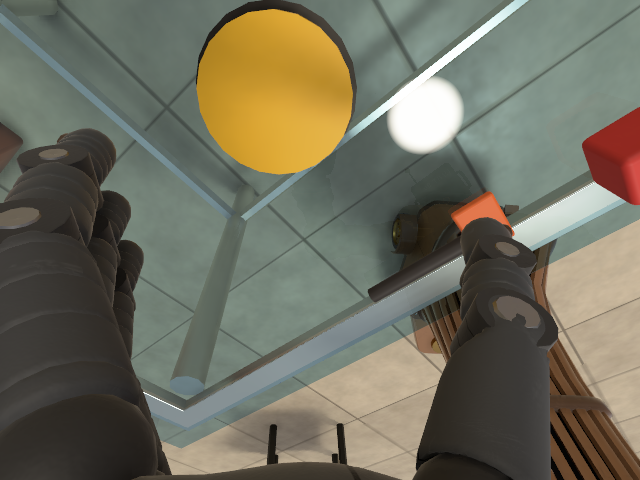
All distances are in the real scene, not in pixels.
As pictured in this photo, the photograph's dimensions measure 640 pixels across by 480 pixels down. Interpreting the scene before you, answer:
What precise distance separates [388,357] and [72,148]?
172.6cm

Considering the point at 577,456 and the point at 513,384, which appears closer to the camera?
the point at 513,384

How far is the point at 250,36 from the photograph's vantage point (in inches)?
7.69

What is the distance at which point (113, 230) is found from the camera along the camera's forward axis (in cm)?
11.3

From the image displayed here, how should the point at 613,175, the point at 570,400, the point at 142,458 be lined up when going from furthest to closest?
the point at 570,400 > the point at 613,175 > the point at 142,458

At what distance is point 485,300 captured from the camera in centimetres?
9.3

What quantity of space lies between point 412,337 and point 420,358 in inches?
7.00

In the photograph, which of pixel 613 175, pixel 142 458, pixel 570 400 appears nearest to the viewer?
pixel 142 458

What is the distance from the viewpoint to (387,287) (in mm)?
341

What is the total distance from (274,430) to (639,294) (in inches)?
76.70

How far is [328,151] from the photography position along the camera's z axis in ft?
0.78

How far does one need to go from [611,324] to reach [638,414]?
3.501ft

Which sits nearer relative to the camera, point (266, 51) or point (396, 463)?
point (266, 51)

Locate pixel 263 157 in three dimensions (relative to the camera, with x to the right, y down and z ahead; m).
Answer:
(-0.040, -0.059, 0.238)

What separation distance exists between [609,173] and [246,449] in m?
2.46

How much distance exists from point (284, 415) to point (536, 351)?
2119 millimetres

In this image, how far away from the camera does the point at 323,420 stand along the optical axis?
6.518ft

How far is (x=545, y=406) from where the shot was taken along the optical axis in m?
0.07

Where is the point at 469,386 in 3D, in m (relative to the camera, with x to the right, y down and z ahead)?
(0.032, 0.031, 0.072)

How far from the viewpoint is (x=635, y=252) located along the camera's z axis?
132.7 centimetres

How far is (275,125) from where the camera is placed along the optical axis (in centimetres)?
22.5

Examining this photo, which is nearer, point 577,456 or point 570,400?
point 577,456

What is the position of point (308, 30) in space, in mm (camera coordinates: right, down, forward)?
(-7, -122, 195)
